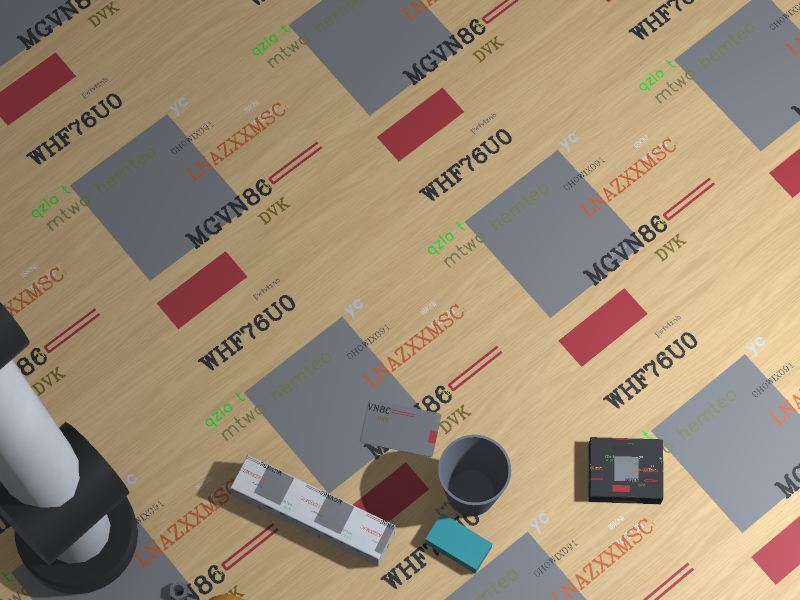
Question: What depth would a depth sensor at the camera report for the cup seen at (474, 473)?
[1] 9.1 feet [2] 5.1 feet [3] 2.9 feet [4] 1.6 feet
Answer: [1] 9.1 feet

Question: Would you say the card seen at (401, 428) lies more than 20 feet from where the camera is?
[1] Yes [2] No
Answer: [2] No

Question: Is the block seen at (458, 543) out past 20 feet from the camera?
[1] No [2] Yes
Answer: [1] No

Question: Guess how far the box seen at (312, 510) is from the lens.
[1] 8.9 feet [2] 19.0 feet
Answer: [1] 8.9 feet

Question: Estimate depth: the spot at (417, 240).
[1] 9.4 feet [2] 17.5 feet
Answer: [1] 9.4 feet

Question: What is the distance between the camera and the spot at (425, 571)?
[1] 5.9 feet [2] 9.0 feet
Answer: [2] 9.0 feet

